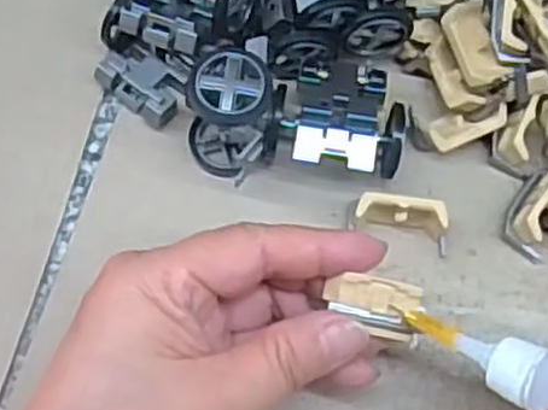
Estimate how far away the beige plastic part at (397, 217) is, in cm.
30.8
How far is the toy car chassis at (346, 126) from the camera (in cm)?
31.7
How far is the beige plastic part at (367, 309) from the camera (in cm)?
27.3
